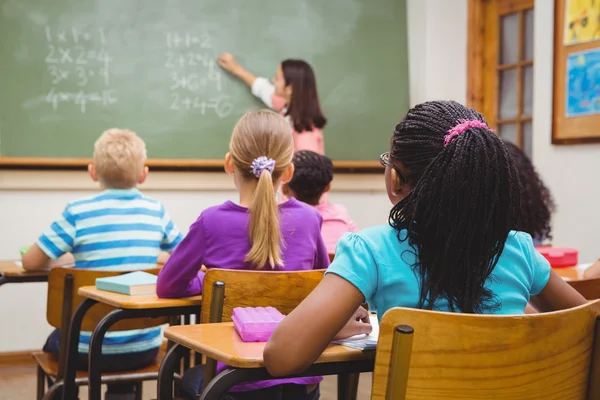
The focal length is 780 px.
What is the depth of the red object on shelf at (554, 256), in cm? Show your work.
Endpoints: (537, 250), (578, 251)
True span ≈ 14.7 cm
Apparent span = sqrt((578 - 537)^2 + (251 - 250)^2) = 41 px
Depth = focal length * true span / apparent span = 780 * 14.7 / 41 = 279.7 cm
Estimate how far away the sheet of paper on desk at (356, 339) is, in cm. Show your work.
Endpoints: (336, 344), (376, 314)
True span ≈ 8.4 cm
Apparent span = sqrt((376 - 336)^2 + (344 - 314)^2) = 50 px
Depth = focal length * true span / apparent span = 780 * 8.4 / 50 = 131.0 cm
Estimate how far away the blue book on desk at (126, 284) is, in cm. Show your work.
Endpoints: (95, 285), (156, 281)
True span ≈ 16.6 cm
Apparent span = sqrt((156 - 95)^2 + (285 - 281)^2) = 61 px
Depth = focal length * true span / apparent span = 780 * 16.6 / 61 = 212.3 cm
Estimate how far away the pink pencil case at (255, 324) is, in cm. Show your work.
Endpoints: (231, 317), (285, 316)
True span ≈ 9.3 cm
Apparent span = sqrt((285 - 231)^2 + (317 - 316)^2) = 54 px
Depth = focal length * true span / apparent span = 780 * 9.3 / 54 = 134.3 cm
